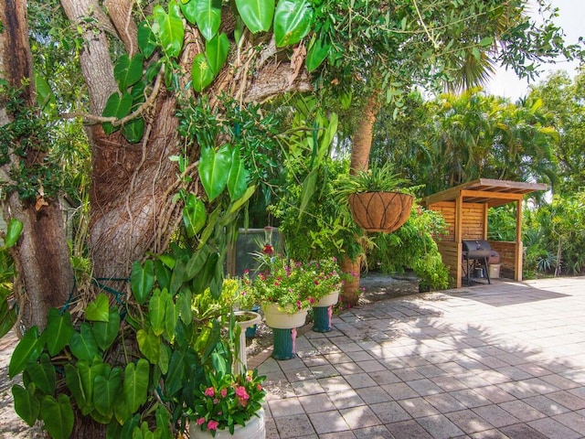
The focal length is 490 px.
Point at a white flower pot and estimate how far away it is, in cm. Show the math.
Pixel: (282, 317)
Opposite edges: (264, 314), (304, 321)
Size in pixels = √((304 − 264)² + (321 − 314)²) = 41 px
Physical size ≈ 37.9 cm
Distance from the camera = focal length × physical size ÷ size in pixels = 490 × 37.9 ÷ 41 = 453.0 cm
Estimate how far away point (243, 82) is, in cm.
248.7
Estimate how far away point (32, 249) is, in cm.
250.7
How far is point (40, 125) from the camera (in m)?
2.42
